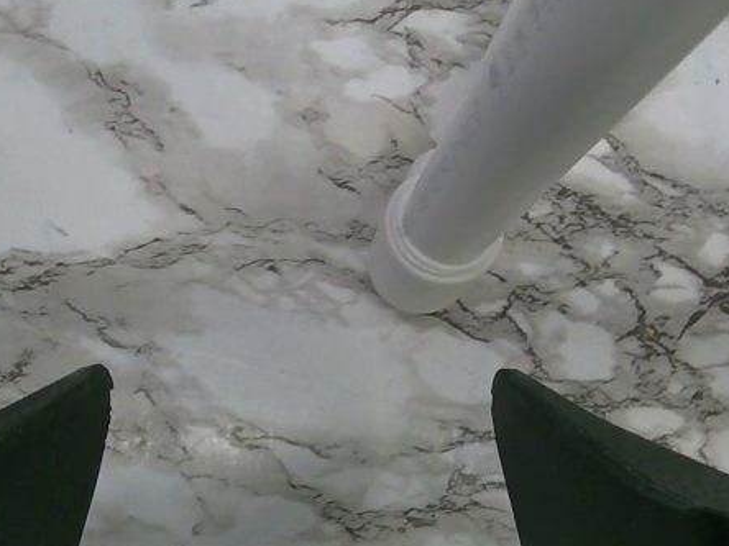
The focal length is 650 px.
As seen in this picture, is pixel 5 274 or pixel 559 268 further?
pixel 559 268

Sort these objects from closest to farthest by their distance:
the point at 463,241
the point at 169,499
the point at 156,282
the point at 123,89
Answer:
the point at 463,241
the point at 169,499
the point at 156,282
the point at 123,89

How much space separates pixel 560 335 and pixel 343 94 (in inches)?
4.63

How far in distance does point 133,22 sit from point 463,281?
0.16 m

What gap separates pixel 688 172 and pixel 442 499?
157 millimetres

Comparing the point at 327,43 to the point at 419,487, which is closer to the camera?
the point at 419,487

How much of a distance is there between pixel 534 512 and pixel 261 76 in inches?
7.18

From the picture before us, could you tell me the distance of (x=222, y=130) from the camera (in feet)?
0.76

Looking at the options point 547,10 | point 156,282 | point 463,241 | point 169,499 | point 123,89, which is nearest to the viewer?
point 547,10

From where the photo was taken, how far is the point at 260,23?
24.8 cm

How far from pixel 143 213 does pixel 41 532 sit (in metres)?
0.13

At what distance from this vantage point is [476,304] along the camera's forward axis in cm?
22.5

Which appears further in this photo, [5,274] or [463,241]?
[5,274]

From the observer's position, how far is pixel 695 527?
0.07 m

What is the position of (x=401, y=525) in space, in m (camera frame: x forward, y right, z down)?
(0.198, 0.011, 0.079)

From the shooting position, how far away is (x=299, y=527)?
0.633ft

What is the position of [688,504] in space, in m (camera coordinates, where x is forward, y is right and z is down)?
(0.075, 0.037, 0.027)

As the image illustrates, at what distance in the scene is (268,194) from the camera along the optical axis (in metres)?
0.23

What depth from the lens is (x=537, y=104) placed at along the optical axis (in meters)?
0.10

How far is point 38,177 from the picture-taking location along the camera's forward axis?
0.21m

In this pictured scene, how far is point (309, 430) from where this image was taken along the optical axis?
0.20 m

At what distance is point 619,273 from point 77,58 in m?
0.21

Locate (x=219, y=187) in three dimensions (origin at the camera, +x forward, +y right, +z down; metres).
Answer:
(0.224, -0.051, -0.030)
